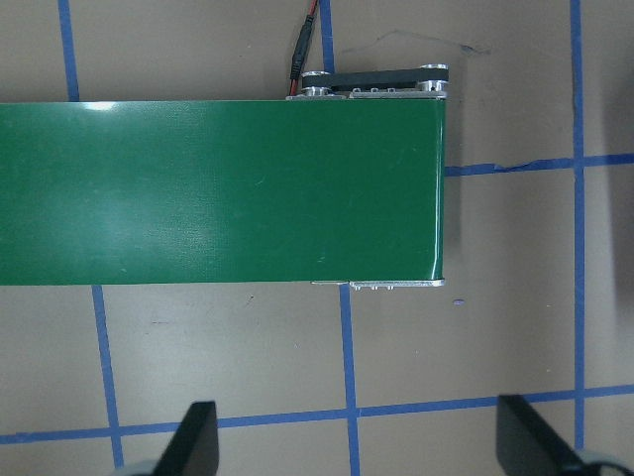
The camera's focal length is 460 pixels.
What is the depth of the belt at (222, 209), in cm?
37.6
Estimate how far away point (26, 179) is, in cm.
36.9
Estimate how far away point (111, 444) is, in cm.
47.0
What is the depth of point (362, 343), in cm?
46.4
